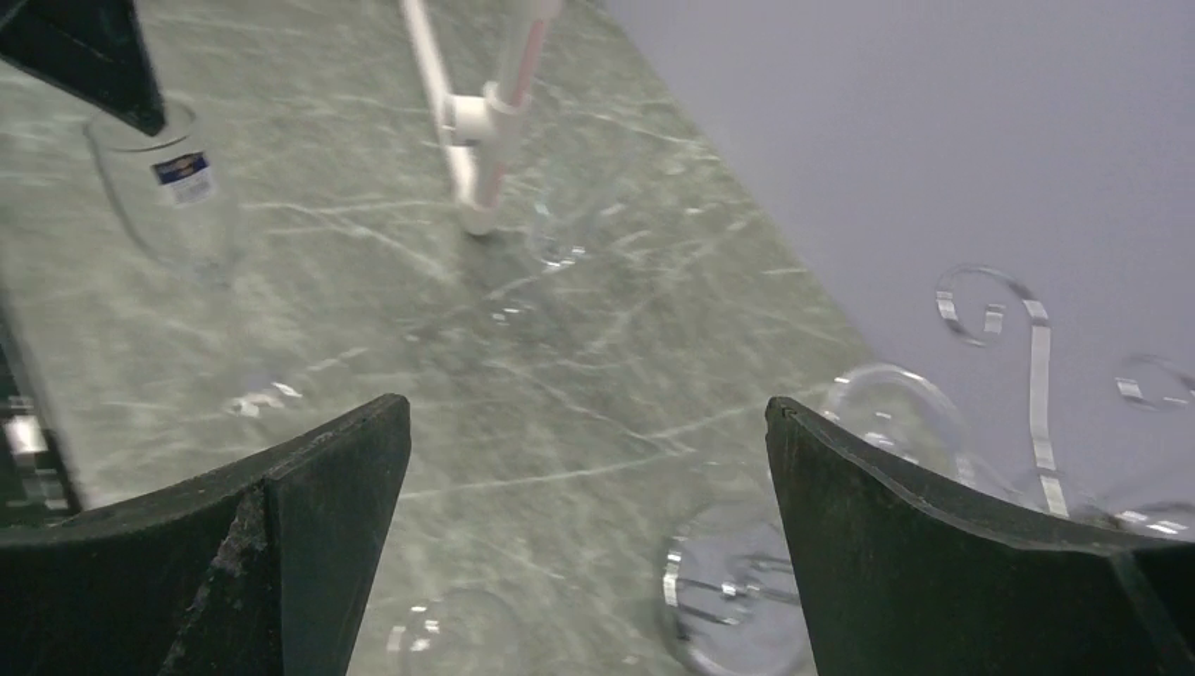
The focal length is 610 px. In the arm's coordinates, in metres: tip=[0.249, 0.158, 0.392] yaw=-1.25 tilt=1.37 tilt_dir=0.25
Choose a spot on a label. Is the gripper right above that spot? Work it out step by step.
Label: pixel (185, 175)
Where the gripper would land: (452, 578)
Gap right in the picture: about -0.178 m
Gap up in the picture: about 0.171 m
Picture right, in the arm's axes = (cos(yaw), sin(yaw)) = (cos(-1.25), sin(-1.25)) = (0.315, -0.949)
Picture up, in the arm's axes = (-sin(yaw), cos(yaw)) = (0.949, 0.315)
Move = gap right * picture right + gap up * picture up = -0.178 * (0.315, -0.949) + 0.171 * (0.949, 0.315) = (0.106, 0.223) m
New position = tip + move = (0.249, 0.158) + (0.106, 0.223) = (0.355, 0.381) m
Distance to move = sqrt(0.106^2 + 0.223^2) = 0.247 m
Lined up (within 0.02 m)? 0.247 >= 0.02, so no
